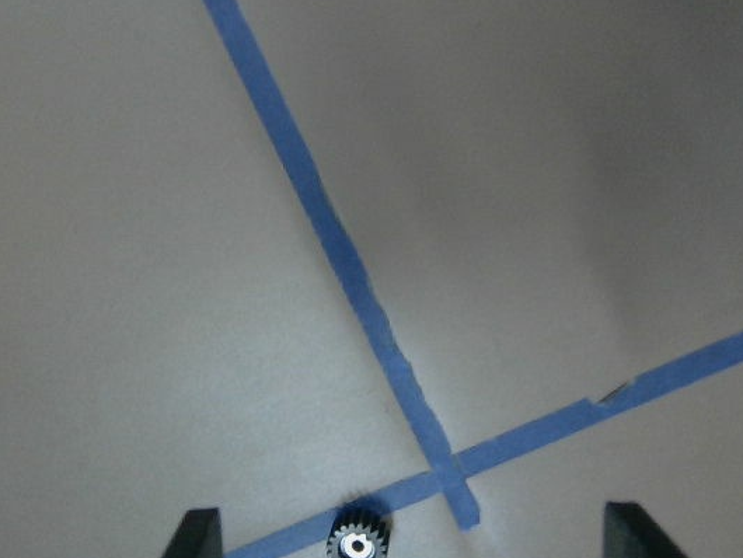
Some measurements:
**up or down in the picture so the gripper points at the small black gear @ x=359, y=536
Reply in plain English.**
Move down in the image.

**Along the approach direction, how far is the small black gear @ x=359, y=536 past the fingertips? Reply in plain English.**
Roughly 0.069 m ahead of the tips.

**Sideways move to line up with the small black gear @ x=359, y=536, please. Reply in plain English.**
About 0.013 m to the left, I think.

